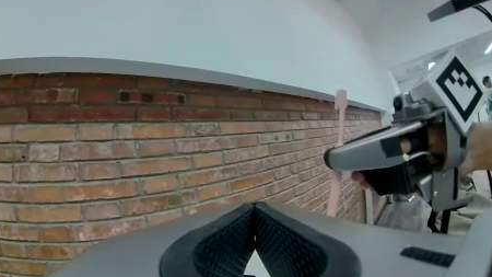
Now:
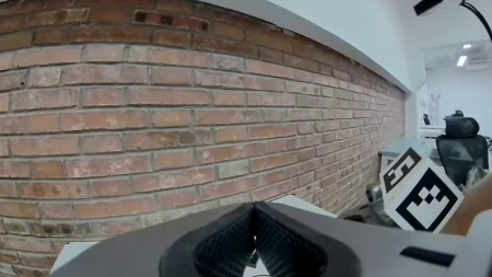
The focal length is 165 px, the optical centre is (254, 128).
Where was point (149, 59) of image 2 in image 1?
[135, 135]
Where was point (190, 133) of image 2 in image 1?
[177, 195]
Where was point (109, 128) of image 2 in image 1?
[107, 198]
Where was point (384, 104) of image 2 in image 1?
[358, 130]
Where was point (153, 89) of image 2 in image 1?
[141, 161]
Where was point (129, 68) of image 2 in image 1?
[119, 144]
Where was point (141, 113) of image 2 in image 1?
[133, 183]
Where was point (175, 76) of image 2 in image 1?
[159, 147]
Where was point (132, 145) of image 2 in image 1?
[128, 210]
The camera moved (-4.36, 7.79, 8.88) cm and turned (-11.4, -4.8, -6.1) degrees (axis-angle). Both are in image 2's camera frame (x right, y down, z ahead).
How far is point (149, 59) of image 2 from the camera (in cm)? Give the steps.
Match in image 1: (135, 135)
Lens distortion: too large to triangulate
Depth by eye ≈ 38.2 cm
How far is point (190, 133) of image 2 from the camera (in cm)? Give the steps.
Match in image 1: (177, 195)
Lens distortion: too large to triangulate
Depth by eye ≈ 45.3 cm
